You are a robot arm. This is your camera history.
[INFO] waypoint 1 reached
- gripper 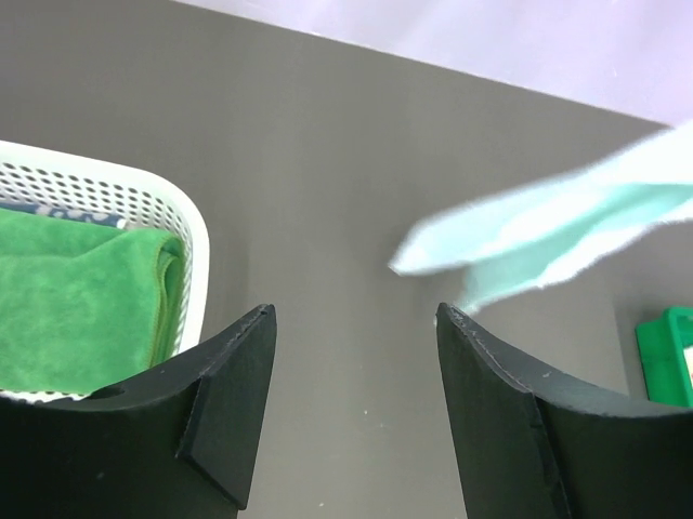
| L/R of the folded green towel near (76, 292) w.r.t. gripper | left |
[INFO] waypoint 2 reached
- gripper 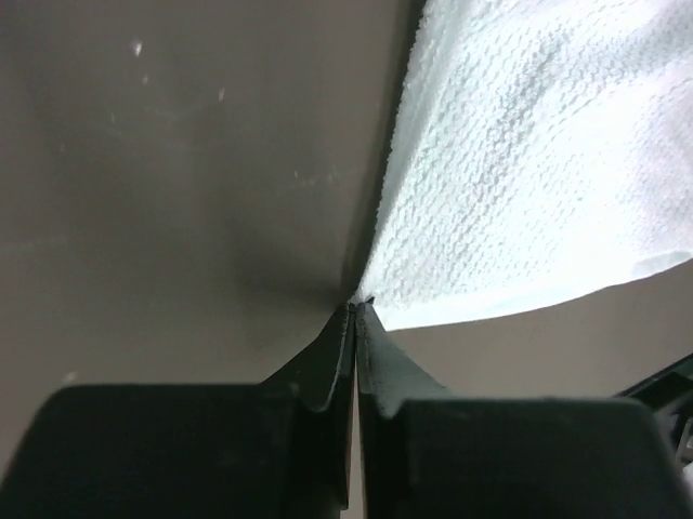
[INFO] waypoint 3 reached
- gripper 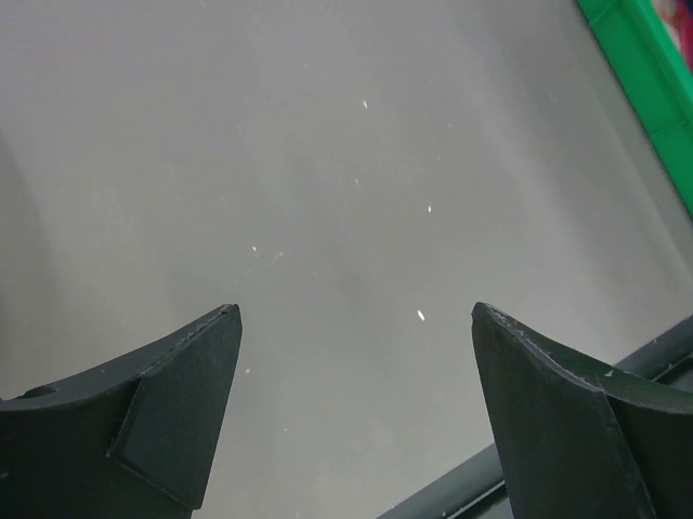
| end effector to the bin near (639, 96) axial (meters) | 0.296 |
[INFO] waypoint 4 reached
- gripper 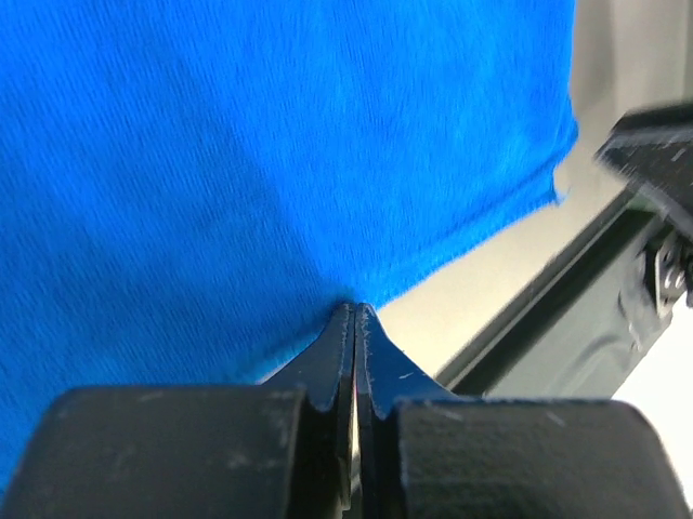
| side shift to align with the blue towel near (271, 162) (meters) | 0.023 left |
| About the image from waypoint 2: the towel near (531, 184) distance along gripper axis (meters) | 0.051 |
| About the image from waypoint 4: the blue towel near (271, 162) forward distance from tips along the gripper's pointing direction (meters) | 0.014 |
